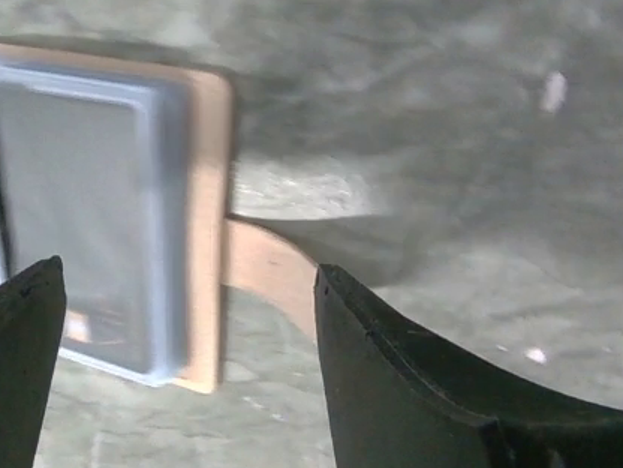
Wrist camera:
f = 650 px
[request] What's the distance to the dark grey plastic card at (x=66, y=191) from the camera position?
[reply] 18.6 cm.
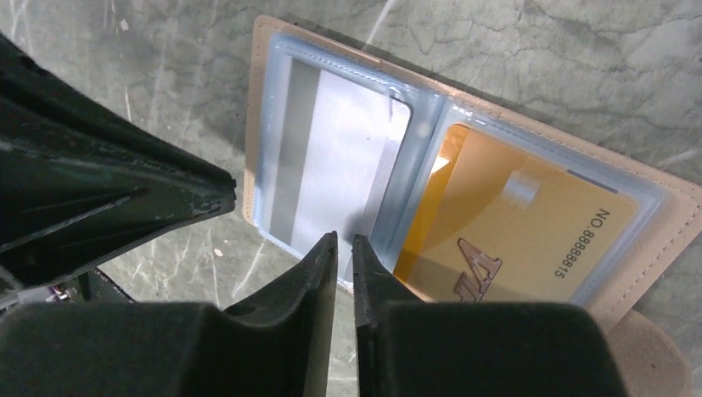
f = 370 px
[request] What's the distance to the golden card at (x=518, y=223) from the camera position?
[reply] 11.5 cm.
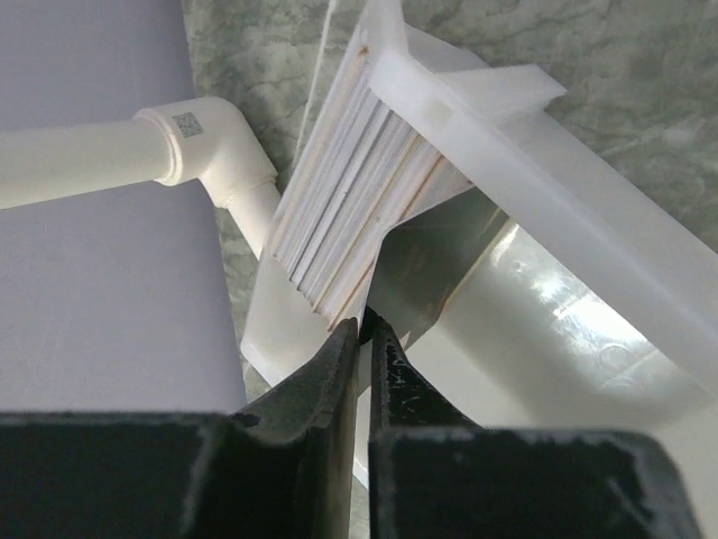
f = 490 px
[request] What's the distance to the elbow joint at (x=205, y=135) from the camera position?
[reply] 21.5 cm.
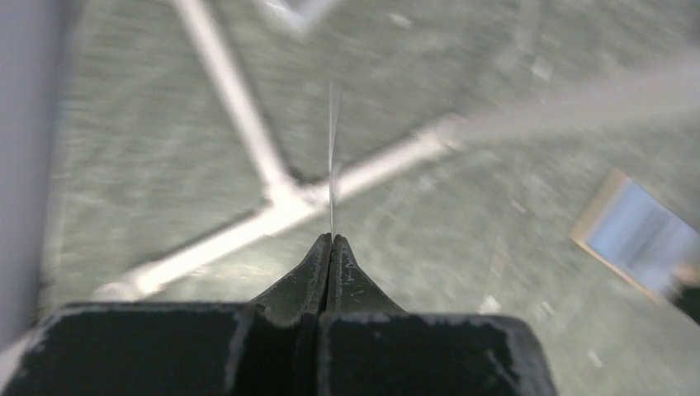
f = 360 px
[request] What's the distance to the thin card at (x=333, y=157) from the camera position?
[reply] 40.1 cm.
